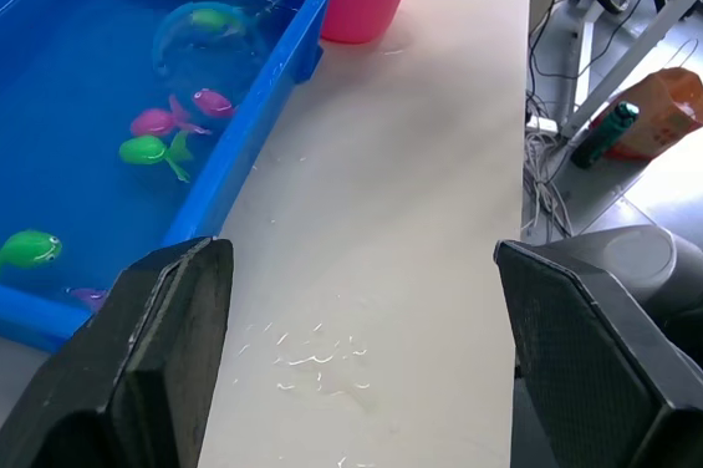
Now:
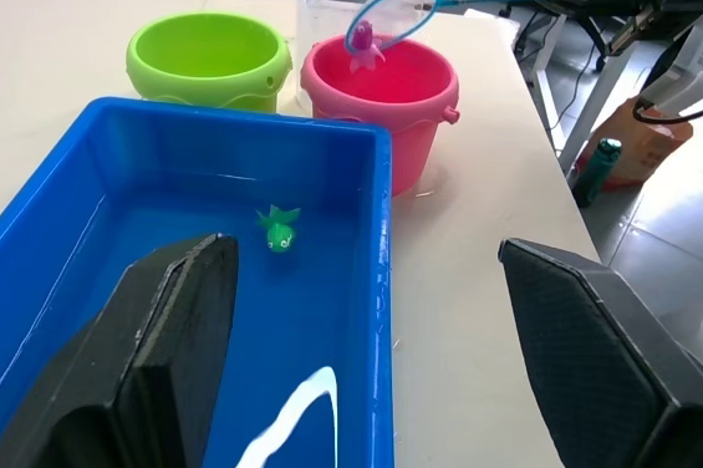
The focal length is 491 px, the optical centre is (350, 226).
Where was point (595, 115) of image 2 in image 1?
[622, 77]
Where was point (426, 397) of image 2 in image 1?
[308, 203]
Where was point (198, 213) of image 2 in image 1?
[155, 5]
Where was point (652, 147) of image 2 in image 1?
[669, 124]
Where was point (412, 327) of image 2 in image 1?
[319, 149]
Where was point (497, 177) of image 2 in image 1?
[459, 58]
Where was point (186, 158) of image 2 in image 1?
out of view
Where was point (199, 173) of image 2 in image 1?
out of view
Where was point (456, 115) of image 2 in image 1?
out of view
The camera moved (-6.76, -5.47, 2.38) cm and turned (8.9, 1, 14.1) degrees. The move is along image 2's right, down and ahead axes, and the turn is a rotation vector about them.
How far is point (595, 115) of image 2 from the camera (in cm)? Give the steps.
Same point in image 1: (622, 77)
Lens distortion: small
With the camera's turn undone = (622, 77) rotated by (-8.9, -1, -14.1) degrees = (567, 101)
Parallax in x = 567 - 595 = -28 px
Pixels from centre = 567 - 350 = 217 px
Depth = (focal length * move right - pixels from centre * move ahead) / parallax = (491 * (-6.76) - 217 * 2.38) / (-28) = (-3319.16 - 516.46) / (-28) = -3835.62 / (-28) = 137.0 cm
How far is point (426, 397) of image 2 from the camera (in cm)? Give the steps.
Same point in image 1: (308, 203)
Lens distortion: small
With the camera's turn undone = (308, 203) rotated by (-8.9, -1, -14.1) degrees = (304, 291)
Parallax in x = 304 - 426 = -122 px
Pixels from centre = 304 - 350 = -46 px
Depth = (focal length * move right - pixels from centre * move ahead) / parallax = (491 * (-6.76) - (-46) * 2.38) / (-122) = (-3319.16 - (-109.48)) / (-122) = -3209.68 / (-122) = 26.3 cm
